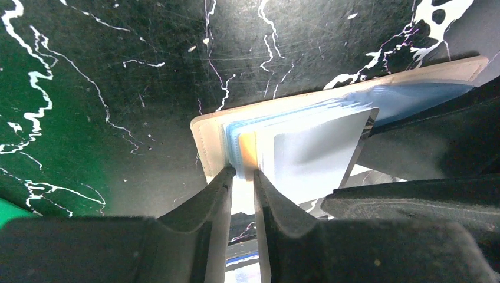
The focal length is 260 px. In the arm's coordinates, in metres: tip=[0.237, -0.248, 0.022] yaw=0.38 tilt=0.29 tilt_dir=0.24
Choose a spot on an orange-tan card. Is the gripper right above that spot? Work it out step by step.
Orange-tan card: at (247, 150)
Going straight down, the gripper lands at: (241, 174)
Error right in the image ≈ 0.003 m
Error up in the image ≈ 0.025 m
Image right, in the arm's axes = (cos(yaw), sin(yaw)) = (cos(0.38), sin(0.38)) = (0.929, 0.371)
Image up, in the arm's axes = (-sin(yaw), cos(yaw)) = (-0.371, 0.929)
Move = error right × image right + error up × image up = 0.003 × (0.929, 0.371) + 0.025 × (-0.371, 0.929) = (-0.006, 0.024) m
New position = tip + move = (0.237, -0.248) + (-0.006, 0.024) = (0.231, -0.224) m
Distance to move = √((-0.006)² + 0.024²) = 0.025 m
Lined up (within 0.02 m)? 0.025 ≥ 0.02, so no
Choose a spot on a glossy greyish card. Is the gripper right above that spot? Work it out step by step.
Glossy greyish card: at (312, 153)
Going straight down, the gripper lands at: (241, 174)
Error right in the image ≈ 0.042 m
Error up in the image ≈ 0.010 m
Image right, in the arm's axes = (cos(yaw), sin(yaw)) = (cos(0.38), sin(0.38)) = (0.929, 0.371)
Image up, in the arm's axes = (-sin(yaw), cos(yaw)) = (-0.371, 0.929)
Move = error right × image right + error up × image up = 0.042 × (0.929, 0.371) + 0.010 × (-0.371, 0.929) = (0.035, 0.025) m
New position = tip + move = (0.237, -0.248) + (0.035, 0.025) = (0.272, -0.223) m
Distance to move = √(0.035² + 0.025²) = 0.043 m
Lined up (within 0.02 m)? 0.043 ≥ 0.02, so no
